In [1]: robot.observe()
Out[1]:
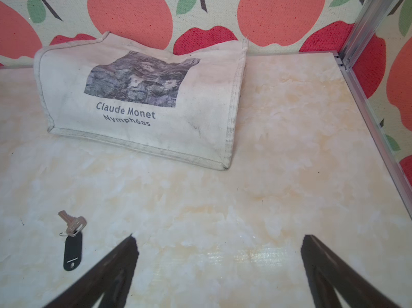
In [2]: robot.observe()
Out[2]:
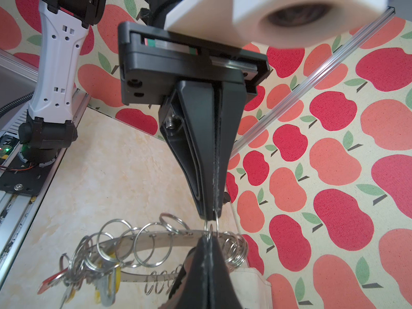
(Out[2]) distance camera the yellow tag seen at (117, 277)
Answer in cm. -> Roughly 11.5 centimetres from the viewpoint.
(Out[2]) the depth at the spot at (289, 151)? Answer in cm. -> The spot at (289, 151) sits about 78.8 centimetres away.
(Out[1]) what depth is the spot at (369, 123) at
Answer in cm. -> I'd estimate 31.4 centimetres.
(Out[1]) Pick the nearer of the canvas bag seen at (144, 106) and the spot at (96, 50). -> The nearer one is the canvas bag seen at (144, 106).
